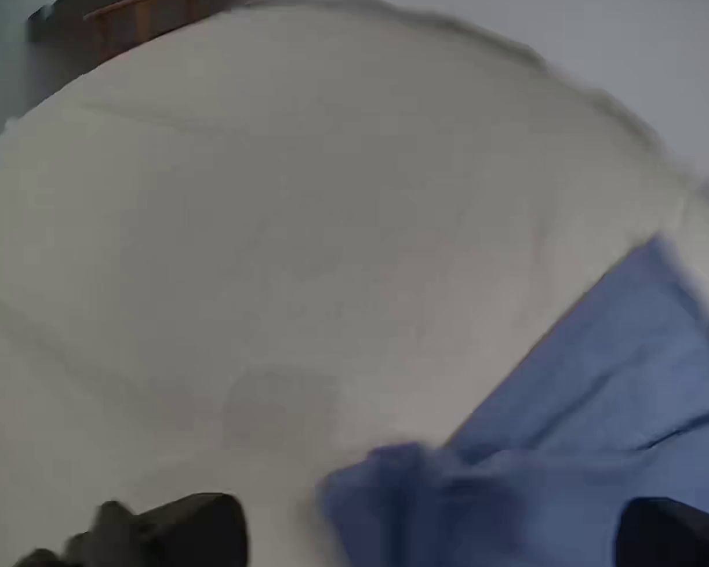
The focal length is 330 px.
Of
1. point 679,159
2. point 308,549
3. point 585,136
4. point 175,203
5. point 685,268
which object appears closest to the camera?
point 308,549

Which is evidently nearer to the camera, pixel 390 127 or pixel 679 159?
pixel 390 127

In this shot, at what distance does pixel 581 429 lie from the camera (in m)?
0.151

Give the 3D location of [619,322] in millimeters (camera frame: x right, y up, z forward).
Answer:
(209, -24, 202)

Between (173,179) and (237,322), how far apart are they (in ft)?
0.471

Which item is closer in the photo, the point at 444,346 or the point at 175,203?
the point at 444,346

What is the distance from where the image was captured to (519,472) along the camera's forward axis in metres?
0.136

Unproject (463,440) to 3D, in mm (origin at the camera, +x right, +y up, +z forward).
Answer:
(54, -80, 148)

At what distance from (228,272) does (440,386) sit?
136 mm

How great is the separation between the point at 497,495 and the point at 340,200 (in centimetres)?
21.0

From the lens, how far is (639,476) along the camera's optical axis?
129 mm

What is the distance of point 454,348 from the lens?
177 millimetres

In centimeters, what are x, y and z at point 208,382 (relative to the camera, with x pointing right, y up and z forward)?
(-7.4, -4.5, 15.1)

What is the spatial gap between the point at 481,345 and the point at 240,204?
182mm

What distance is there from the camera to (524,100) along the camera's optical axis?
18.33 inches

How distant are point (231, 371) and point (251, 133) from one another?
0.701ft

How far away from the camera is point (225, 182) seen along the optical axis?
0.233m

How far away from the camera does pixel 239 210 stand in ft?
0.712

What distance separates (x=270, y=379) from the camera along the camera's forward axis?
156 mm

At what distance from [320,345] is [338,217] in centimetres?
9.3

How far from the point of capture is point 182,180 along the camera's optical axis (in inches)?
9.14

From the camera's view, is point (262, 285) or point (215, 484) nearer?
point (215, 484)

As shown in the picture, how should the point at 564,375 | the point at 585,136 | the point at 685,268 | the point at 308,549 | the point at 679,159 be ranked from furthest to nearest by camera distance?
1. the point at 679,159
2. the point at 585,136
3. the point at 685,268
4. the point at 564,375
5. the point at 308,549
